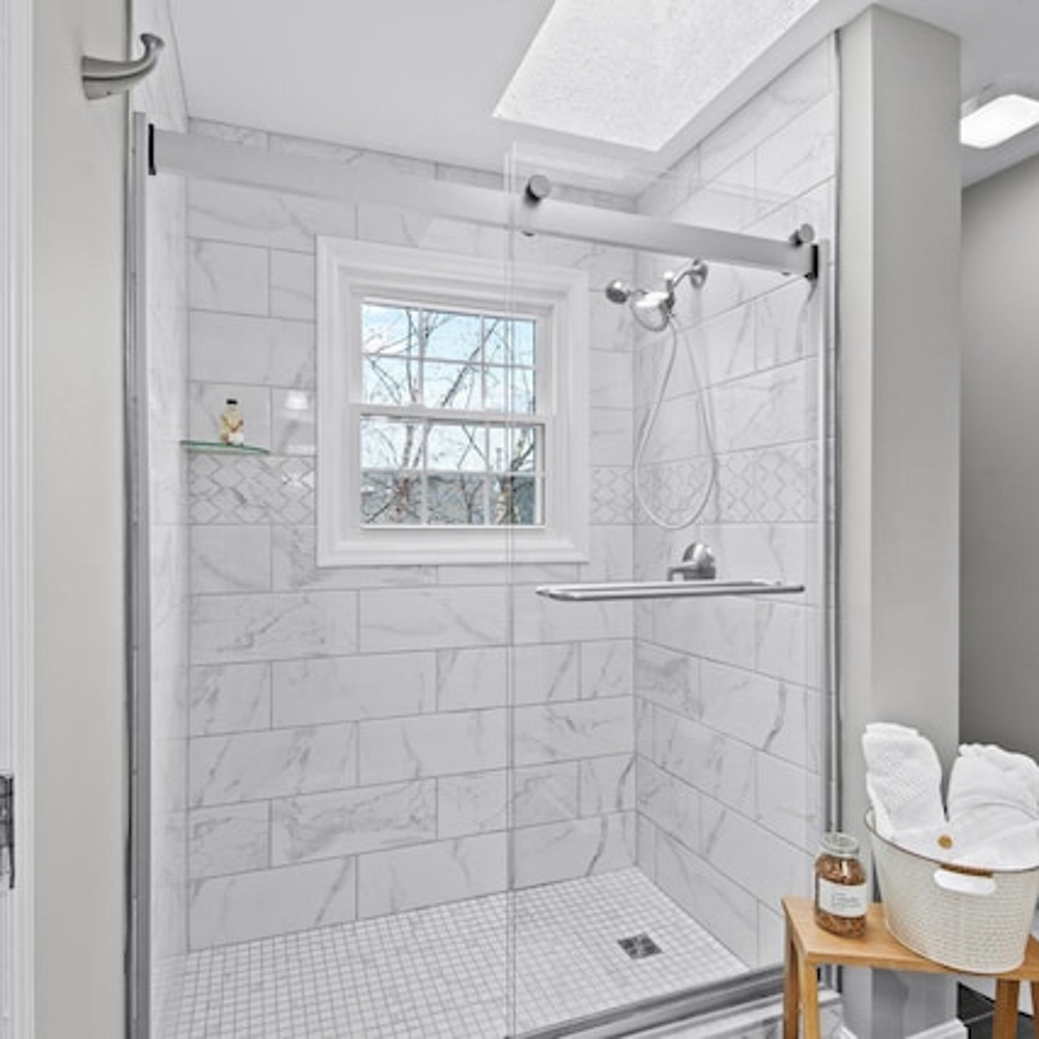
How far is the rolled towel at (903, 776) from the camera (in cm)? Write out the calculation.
Edges: (891, 723), (902, 844)
Real size ≈ 26.8 cm
Size in the image = √((902 − 891)² + (844 − 723)²) = 121 px
Focal length ≈ 680 px
Distance = focal length × real size ÷ size in the image = 680 × 26.8 ÷ 121 = 150.6 cm
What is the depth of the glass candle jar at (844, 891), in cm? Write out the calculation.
Edges: (841, 831), (840, 936)
Real size ≈ 22.9 cm
Size in the image = √((841 − 840)² + (936 − 831)²) = 105 px
Distance = focal length × real size ÷ size in the image = 680 × 22.9 ÷ 105 = 148.3 cm
